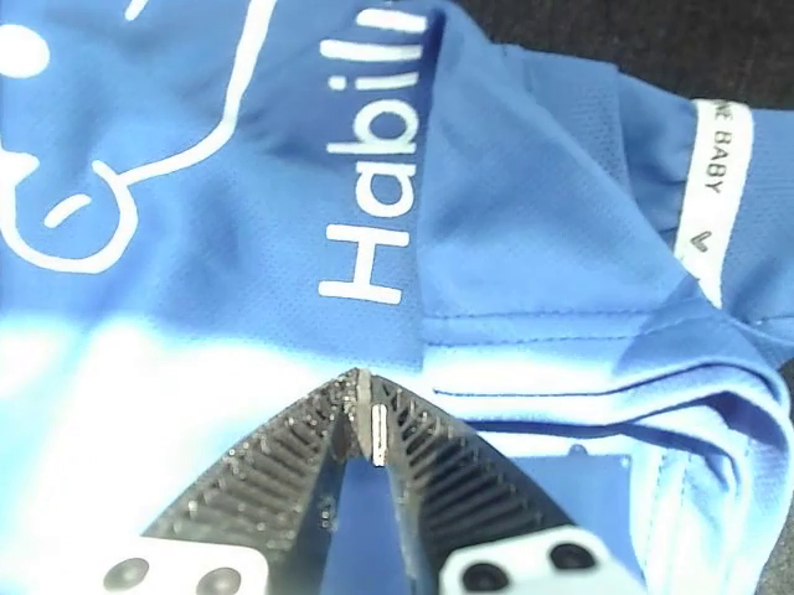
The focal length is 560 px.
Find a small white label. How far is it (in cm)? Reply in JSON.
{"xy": [723, 117], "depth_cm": 13.2}
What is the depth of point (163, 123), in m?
0.138
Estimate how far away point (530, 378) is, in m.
0.130
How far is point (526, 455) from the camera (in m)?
0.137
